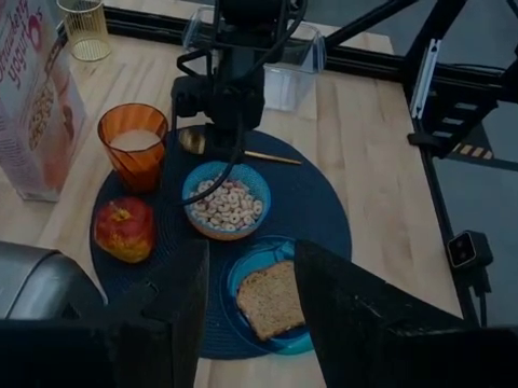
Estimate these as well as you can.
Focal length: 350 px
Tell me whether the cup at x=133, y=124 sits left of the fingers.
yep

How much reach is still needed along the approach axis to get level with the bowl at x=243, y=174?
~39.8 cm

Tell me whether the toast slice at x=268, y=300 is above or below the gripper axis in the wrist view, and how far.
down by 22.3 cm

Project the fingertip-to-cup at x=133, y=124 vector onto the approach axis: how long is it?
~40.4 cm

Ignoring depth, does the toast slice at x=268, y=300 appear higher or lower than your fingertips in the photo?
lower

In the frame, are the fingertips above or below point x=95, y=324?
above

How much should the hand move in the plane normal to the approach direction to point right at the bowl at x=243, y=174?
right by 1.4 cm / down by 8.8 cm

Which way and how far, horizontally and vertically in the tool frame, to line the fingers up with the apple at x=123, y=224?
left by 13.1 cm / down by 11.5 cm

